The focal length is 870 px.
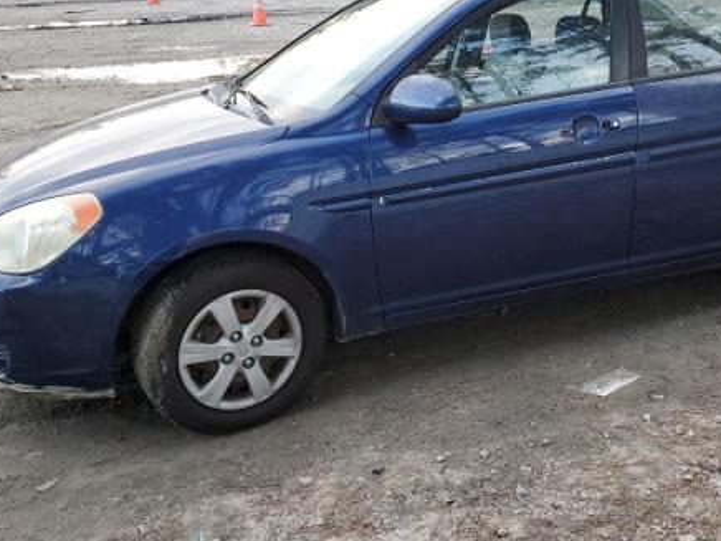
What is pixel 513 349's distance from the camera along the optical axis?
396 centimetres

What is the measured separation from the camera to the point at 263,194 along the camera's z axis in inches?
126

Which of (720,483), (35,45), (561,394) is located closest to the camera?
(720,483)

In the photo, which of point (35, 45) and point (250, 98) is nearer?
point (250, 98)

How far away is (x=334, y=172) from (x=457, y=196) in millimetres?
504

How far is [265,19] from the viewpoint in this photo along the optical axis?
1803 centimetres

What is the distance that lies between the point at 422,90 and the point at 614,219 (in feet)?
3.49

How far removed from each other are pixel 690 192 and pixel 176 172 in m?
2.21

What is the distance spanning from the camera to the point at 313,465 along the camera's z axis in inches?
125

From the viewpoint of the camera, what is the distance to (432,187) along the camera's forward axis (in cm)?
337

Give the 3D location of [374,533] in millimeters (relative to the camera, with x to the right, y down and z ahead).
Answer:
(47, 824, 2795)

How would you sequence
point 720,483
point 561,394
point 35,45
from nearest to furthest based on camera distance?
point 720,483 → point 561,394 → point 35,45

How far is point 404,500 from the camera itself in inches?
116

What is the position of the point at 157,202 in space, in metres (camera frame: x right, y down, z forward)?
(-0.71, -0.24, 3.13)

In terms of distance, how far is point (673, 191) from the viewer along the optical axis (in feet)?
12.2

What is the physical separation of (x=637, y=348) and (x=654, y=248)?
17.9 inches

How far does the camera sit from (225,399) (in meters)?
3.36

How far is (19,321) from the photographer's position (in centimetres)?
313

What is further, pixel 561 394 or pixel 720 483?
pixel 561 394

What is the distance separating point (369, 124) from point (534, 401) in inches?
50.4

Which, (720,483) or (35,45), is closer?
(720,483)

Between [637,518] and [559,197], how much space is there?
53.0 inches

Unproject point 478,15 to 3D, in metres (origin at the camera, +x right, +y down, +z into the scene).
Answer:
(0.49, -1.05, 3.54)
